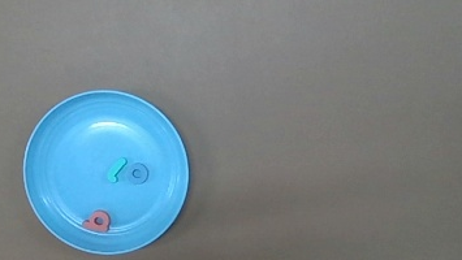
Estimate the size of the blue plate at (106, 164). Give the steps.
Actual size ≈ 19.6 cm
Edge pixels: (24, 172), (188, 172)
Size in pixels = 188 - 24 = 164 px
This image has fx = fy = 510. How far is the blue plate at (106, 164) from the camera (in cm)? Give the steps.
Distance from the camera = focal length * actual size / size in pixels = 510 * 19.6 / 164 = 61.0 cm
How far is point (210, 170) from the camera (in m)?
0.61
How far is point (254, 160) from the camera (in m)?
0.61
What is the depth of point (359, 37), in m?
0.58
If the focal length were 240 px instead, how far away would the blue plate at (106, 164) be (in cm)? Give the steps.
Distance from the camera = focal length * actual size / size in pixels = 240 * 19.6 / 164 = 28.7 cm
